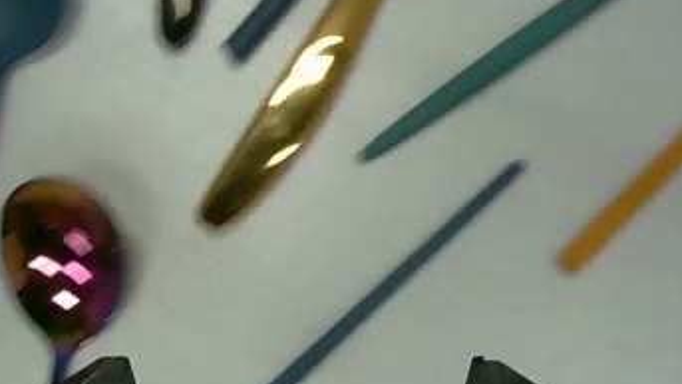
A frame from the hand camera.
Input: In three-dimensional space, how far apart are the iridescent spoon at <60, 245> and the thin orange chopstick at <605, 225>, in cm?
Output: 16 cm
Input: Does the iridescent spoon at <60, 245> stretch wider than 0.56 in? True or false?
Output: true
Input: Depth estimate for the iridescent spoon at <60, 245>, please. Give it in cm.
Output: 22 cm
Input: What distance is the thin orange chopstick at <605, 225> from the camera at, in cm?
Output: 24 cm
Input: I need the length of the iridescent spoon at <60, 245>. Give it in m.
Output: 0.05 m
